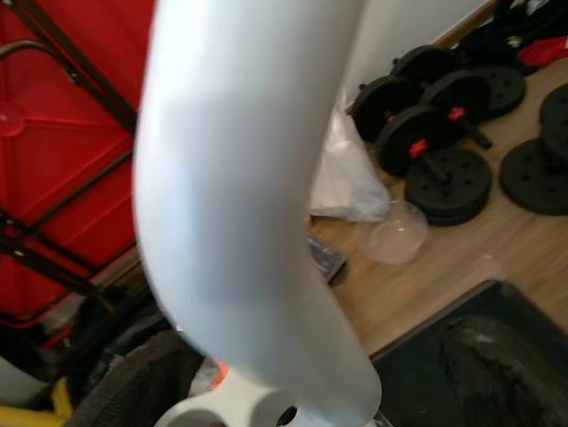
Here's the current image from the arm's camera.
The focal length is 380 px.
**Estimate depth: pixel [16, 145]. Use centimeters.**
about 73.7 cm

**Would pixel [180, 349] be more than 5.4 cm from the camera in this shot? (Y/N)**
Y

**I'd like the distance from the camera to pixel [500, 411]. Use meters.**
about 0.072 m

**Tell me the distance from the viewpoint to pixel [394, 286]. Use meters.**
about 0.888 m

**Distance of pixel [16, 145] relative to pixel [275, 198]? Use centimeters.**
about 84.3 cm

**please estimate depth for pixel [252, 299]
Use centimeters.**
about 10.3 cm

